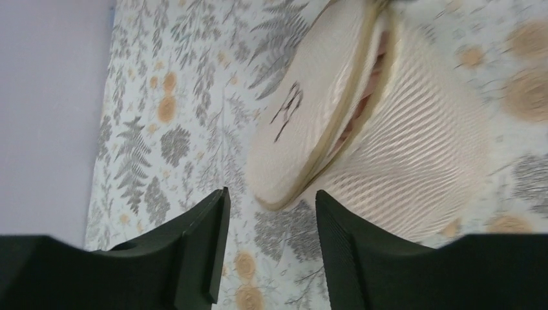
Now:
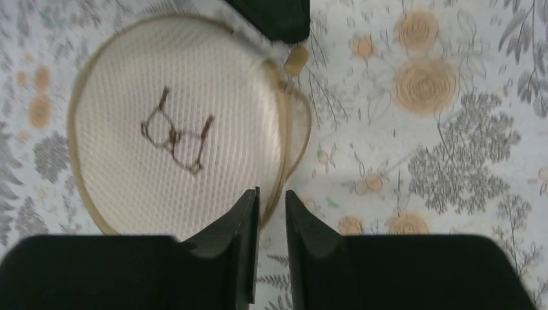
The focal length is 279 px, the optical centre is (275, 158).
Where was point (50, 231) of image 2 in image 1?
[170, 206]
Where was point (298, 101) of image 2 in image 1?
hidden
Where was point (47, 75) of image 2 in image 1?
[174, 80]
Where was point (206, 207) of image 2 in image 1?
hidden
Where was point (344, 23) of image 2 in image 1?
[452, 35]
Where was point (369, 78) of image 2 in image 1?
[475, 87]
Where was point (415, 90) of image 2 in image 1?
[526, 99]
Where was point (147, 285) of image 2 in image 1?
on the gripper
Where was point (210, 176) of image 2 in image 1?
moved
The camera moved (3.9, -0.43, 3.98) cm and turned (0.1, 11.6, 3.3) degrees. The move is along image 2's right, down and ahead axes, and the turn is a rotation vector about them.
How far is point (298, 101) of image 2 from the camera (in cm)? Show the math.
Same point in image 1: hidden, so can't triangulate
Estimated depth ≈ 22.5 cm
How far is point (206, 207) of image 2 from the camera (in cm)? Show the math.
Same point in image 1: hidden, so can't triangulate
Estimated depth ≈ 16.8 cm
